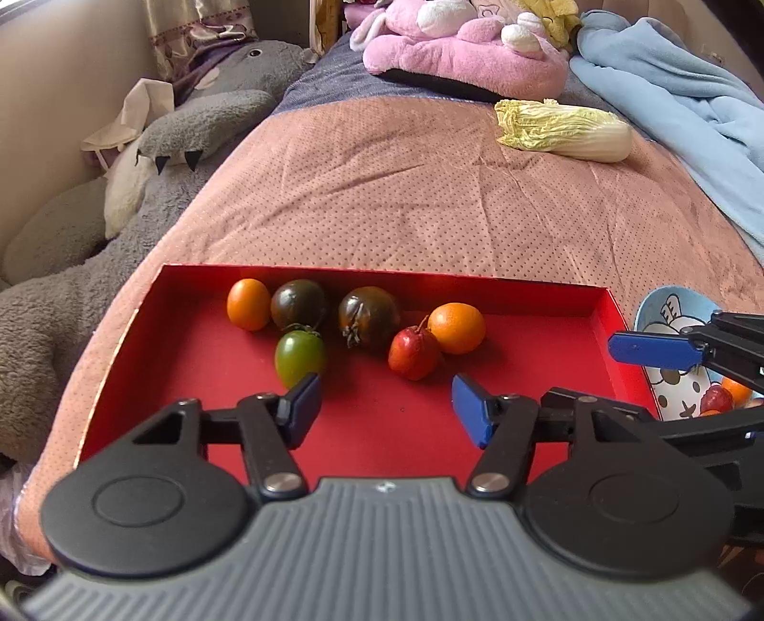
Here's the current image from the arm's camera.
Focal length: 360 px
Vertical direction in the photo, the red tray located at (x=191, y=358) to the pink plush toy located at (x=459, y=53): up.
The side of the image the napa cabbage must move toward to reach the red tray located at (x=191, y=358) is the left.
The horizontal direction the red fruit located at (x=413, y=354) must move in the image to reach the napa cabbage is right.
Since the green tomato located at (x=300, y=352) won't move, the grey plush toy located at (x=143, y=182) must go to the right in the image to meet it.
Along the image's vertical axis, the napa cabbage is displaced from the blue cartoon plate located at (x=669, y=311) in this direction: up.
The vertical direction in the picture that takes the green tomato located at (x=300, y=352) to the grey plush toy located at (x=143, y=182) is up.
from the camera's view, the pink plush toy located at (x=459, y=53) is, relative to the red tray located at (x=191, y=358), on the right.
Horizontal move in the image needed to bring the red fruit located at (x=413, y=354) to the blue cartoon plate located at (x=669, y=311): right.
